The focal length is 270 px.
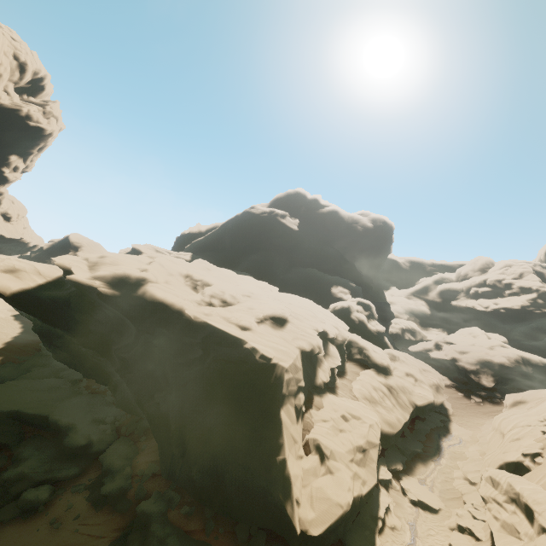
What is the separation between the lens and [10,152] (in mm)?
52781

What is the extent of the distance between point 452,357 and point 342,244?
33381 millimetres

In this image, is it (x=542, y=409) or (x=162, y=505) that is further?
(x=542, y=409)

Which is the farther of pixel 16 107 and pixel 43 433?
pixel 16 107

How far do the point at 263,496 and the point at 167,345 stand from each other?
36.7 ft

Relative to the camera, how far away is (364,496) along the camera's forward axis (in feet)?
51.8

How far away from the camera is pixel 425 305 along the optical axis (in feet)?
249

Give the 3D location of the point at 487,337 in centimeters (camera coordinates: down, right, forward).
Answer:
(1112, 3704, 4712)

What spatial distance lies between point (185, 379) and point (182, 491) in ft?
20.4

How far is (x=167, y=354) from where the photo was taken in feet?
65.0

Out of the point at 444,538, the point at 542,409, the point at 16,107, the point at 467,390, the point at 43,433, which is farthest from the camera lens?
the point at 16,107

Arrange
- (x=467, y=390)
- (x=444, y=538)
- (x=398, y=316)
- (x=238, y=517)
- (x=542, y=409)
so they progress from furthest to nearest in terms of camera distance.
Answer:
(x=398, y=316) → (x=467, y=390) → (x=542, y=409) → (x=444, y=538) → (x=238, y=517)

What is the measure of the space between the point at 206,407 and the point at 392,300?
232 feet

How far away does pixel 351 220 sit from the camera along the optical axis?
233ft

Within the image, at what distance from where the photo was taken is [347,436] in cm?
1855

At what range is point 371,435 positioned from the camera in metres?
19.5

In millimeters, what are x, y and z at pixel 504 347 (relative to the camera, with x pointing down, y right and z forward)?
(11536, 35793, 42188)

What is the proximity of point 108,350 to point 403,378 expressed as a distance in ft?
95.1

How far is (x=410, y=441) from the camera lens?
81.3 ft

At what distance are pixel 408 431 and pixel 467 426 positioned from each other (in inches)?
357

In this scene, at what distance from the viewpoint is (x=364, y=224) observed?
2712 inches

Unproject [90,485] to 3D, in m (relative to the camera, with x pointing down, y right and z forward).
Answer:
(14.23, -12.18, 18.25)

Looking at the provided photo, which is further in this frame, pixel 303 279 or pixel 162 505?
pixel 303 279
